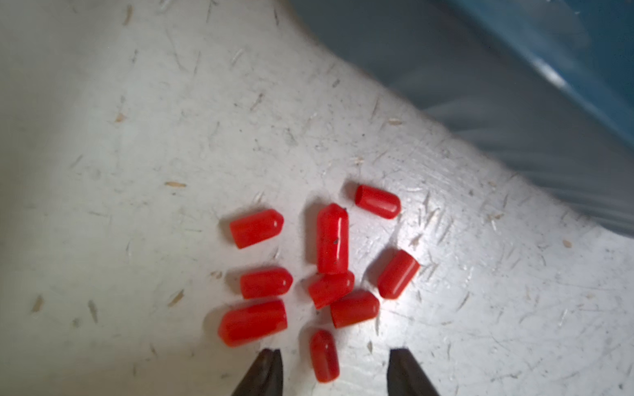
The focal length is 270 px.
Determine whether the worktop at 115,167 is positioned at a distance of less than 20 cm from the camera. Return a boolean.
true
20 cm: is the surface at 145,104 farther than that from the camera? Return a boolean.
false
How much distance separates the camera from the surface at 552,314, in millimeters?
130 mm
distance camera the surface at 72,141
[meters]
0.091 m
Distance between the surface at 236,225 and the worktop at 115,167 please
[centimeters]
4.2 cm
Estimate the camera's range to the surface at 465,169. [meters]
0.115 m
